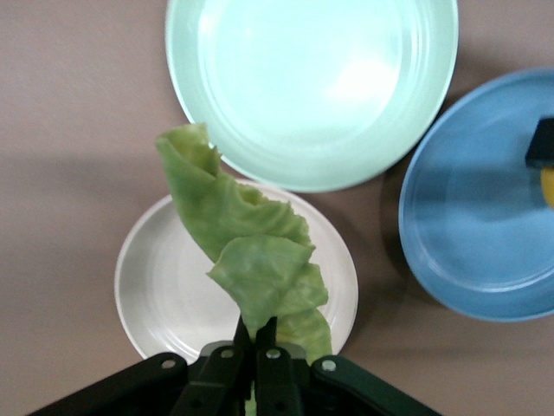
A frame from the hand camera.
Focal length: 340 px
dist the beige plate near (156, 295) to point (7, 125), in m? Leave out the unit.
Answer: 0.179
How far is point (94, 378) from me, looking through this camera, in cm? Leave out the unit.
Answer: 32.2
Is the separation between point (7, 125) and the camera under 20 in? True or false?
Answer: true
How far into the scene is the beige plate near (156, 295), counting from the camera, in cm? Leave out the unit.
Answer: 28.9
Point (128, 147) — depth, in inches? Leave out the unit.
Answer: 10.6
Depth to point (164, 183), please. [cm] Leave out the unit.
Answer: 27.6
